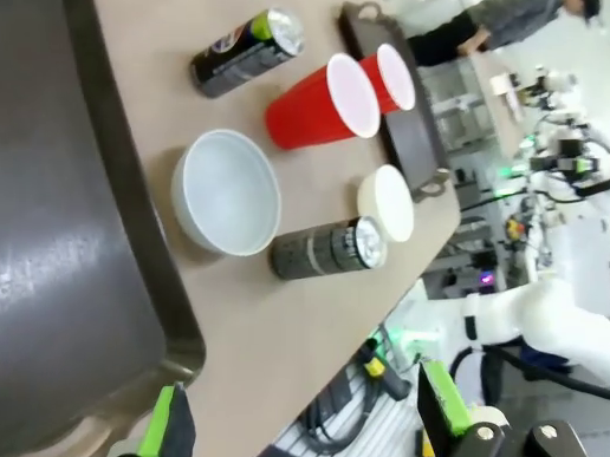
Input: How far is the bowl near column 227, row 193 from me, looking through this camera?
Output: 41.3 centimeters.
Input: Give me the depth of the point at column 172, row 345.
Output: 35.0 centimeters.
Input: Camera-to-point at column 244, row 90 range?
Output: 49.3 centimeters.
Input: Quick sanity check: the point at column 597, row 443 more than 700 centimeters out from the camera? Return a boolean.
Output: False
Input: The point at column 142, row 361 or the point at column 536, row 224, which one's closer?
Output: The point at column 142, row 361.
